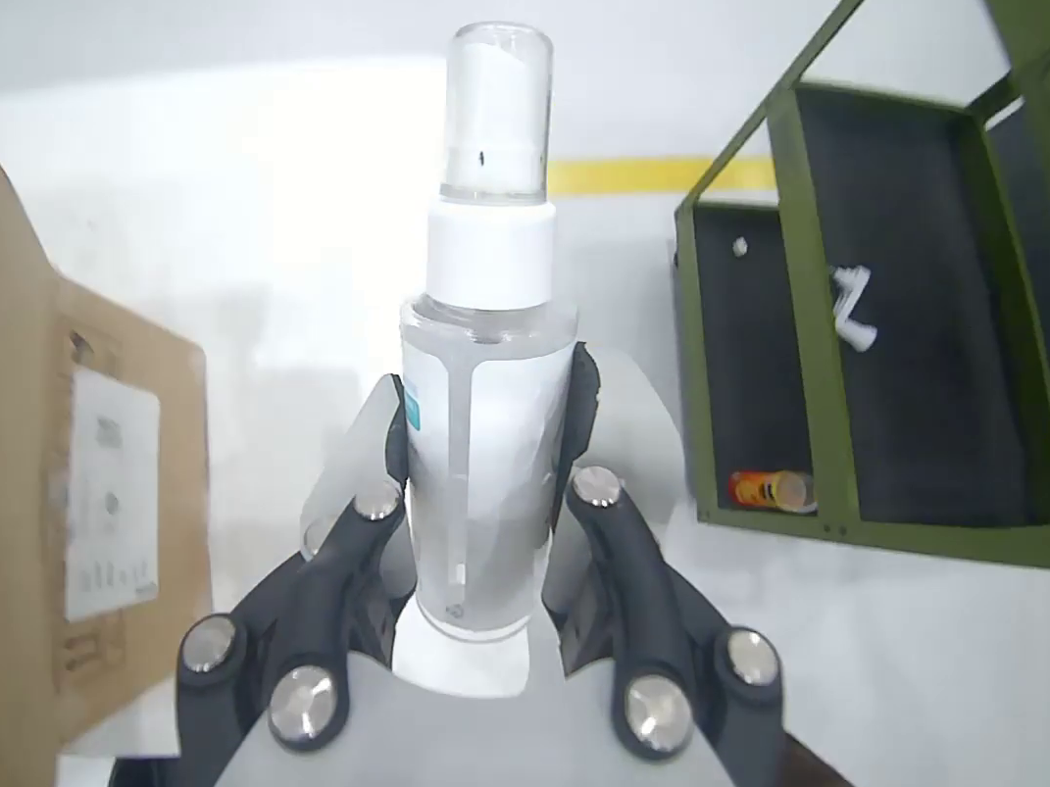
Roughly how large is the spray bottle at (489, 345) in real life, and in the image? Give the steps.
Real size ≈ 13.9 cm
Endpoints: (489, 24), (489, 639)
Apparent size = 639 − 24 = 615 px
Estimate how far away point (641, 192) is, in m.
1.11
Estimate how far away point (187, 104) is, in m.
0.43
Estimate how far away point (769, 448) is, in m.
0.87
